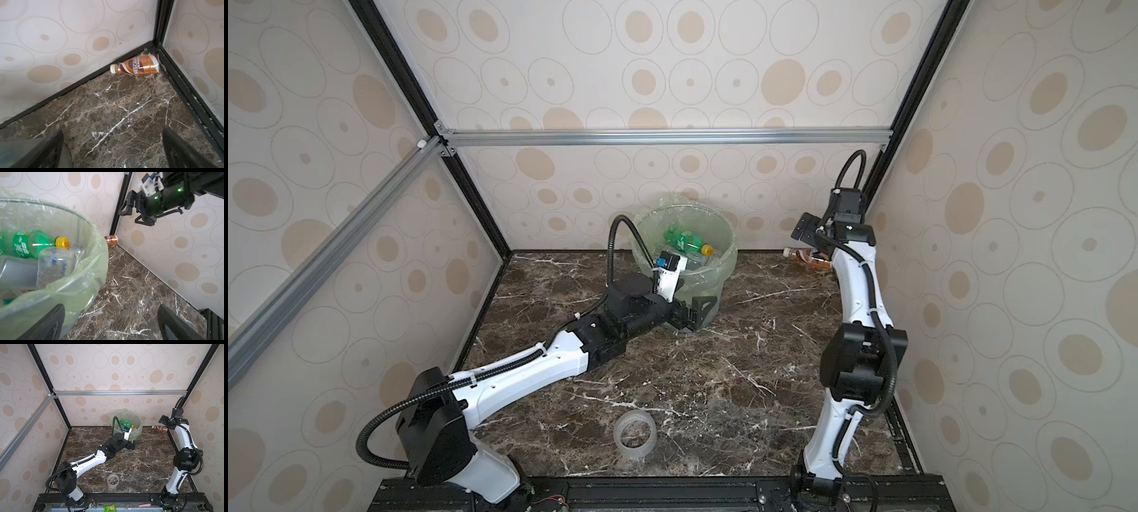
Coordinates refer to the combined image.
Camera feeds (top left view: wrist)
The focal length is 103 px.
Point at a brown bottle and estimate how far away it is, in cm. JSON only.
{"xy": [137, 66], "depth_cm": 32.2}
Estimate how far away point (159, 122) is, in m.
0.30
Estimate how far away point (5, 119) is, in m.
0.49
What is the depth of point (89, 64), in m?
0.41
